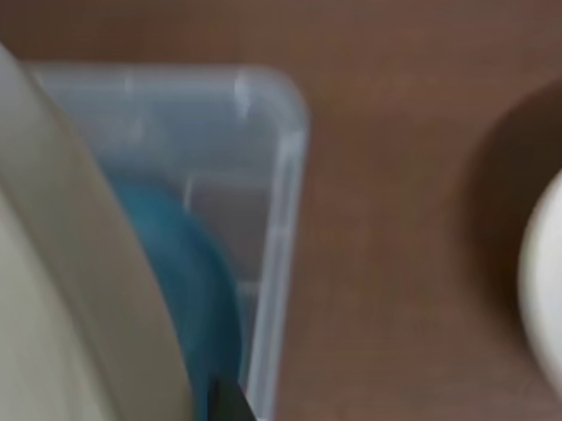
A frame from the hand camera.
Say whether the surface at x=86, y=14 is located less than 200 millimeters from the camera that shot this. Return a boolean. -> false
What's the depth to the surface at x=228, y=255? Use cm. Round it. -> approx. 38 centimeters
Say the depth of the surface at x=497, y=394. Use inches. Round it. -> approx. 14 inches
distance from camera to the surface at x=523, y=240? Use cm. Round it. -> approx. 37 centimeters
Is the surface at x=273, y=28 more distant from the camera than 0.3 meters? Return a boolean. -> true
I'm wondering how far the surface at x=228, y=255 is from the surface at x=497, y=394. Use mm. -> approx. 179 millimeters
